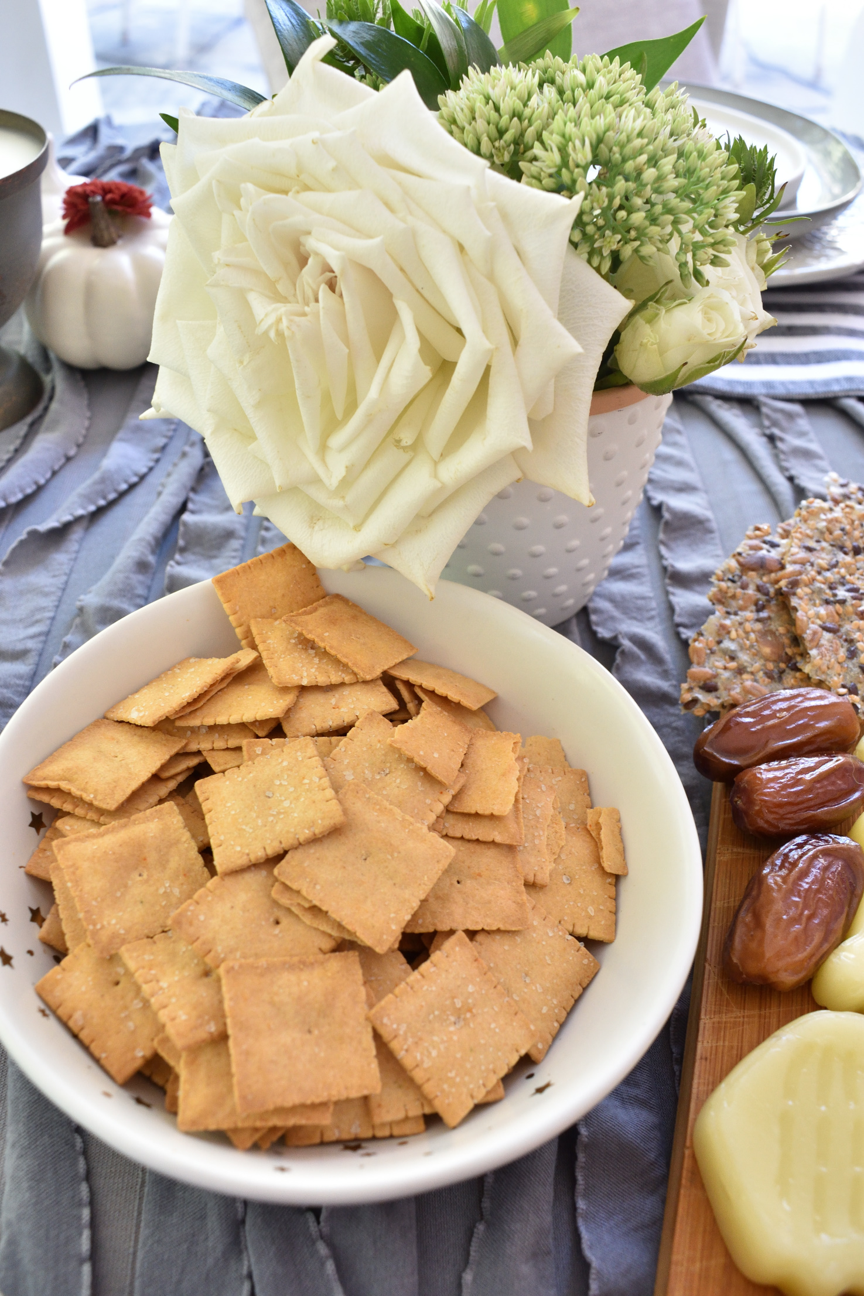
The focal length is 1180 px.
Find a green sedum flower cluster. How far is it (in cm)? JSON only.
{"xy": [605, 157], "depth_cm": 30.3}
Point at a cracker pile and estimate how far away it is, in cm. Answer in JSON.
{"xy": [319, 876], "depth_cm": 31.6}
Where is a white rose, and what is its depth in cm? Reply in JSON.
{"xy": [372, 321], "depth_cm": 31.4}
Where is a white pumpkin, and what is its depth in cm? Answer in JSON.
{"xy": [99, 292], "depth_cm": 54.6}
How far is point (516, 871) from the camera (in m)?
0.34
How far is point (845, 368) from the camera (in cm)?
58.0
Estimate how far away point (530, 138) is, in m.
0.31
